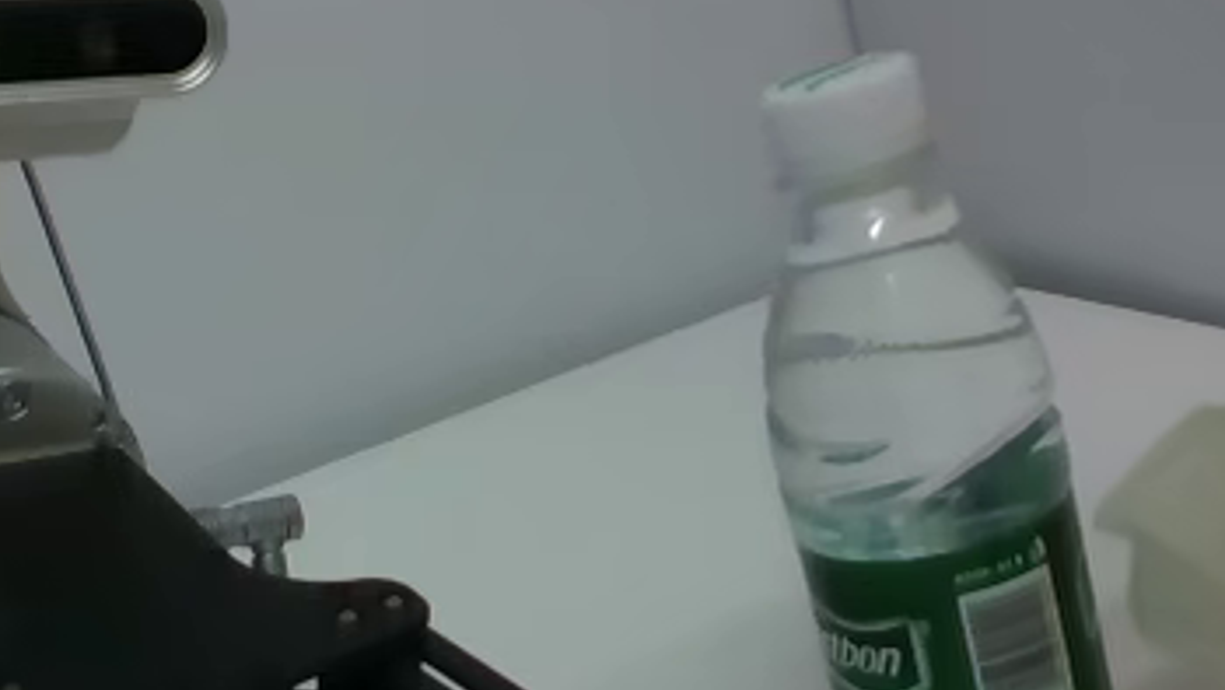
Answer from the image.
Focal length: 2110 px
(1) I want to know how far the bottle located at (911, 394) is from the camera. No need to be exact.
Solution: 434 mm.
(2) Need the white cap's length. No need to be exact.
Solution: 31 mm.
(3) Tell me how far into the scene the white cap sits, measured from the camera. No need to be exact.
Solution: 424 mm.
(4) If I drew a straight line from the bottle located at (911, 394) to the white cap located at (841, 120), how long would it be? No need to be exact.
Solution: 57 mm.
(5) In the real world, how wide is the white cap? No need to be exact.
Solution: 21 mm.
